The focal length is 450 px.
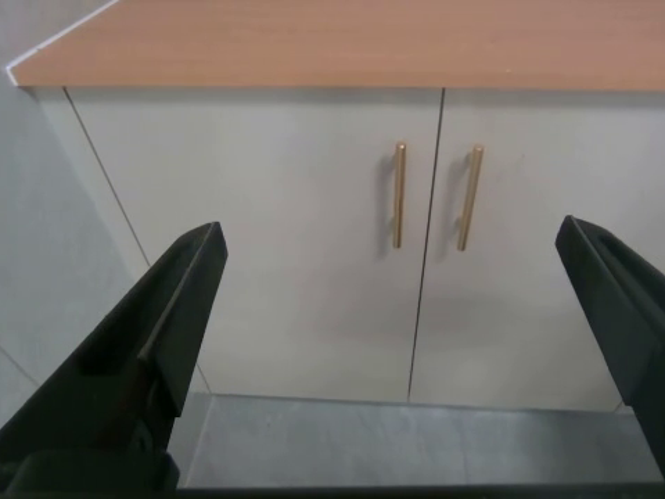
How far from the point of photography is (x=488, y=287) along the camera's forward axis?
67.6cm

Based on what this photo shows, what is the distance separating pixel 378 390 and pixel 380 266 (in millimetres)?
370

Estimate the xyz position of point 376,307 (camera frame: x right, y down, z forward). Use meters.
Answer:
(0.072, 0.093, 0.729)

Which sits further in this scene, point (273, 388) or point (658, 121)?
point (273, 388)

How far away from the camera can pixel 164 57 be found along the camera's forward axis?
1.639 feet

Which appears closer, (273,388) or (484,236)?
(484,236)

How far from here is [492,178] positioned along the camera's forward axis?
53.8 cm

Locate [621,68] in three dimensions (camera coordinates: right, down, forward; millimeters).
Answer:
(298, -187, 448)

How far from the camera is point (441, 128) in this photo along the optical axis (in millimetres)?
497

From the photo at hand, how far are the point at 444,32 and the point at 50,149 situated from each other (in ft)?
1.580

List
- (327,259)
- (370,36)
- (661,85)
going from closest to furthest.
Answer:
(661,85), (370,36), (327,259)

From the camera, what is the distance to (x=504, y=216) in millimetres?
578

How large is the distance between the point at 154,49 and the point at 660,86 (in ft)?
1.751

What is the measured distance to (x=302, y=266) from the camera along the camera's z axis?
0.673m

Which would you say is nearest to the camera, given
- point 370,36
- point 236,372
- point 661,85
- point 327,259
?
point 661,85

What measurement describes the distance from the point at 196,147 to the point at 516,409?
35.70 inches

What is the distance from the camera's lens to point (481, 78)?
442mm

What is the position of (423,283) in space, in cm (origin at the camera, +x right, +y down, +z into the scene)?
(13.9, 5.2, 68.1)

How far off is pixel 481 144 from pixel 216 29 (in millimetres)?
350

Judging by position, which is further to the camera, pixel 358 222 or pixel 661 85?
pixel 358 222

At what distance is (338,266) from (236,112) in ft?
0.874

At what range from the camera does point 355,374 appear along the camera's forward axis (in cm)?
88.6

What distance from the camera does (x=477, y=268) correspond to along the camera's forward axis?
64.9 cm
